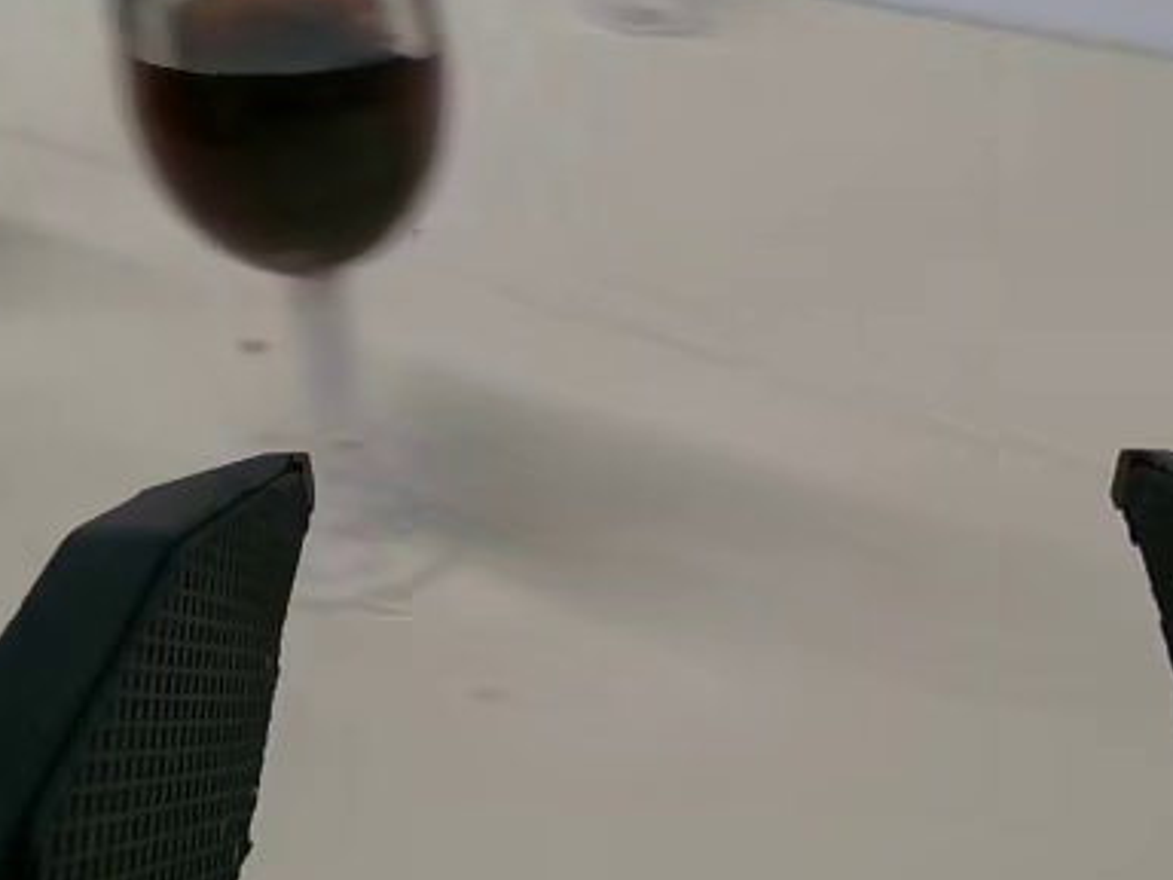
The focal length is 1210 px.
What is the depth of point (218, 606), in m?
0.081
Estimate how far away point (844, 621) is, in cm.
27.5
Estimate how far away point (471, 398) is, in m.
0.345
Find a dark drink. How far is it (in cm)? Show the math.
Position in the image: (334, 178)
Opposite edges: (179, 3), (397, 222)
Size in pixels = √((397 − 179)² + (222 − 3)²) = 309 px
Actual size ≈ 5.9 cm
Distance = focal length × actual size ÷ size in pixels = 1210 × 5.9 ÷ 309 = 23.1 cm
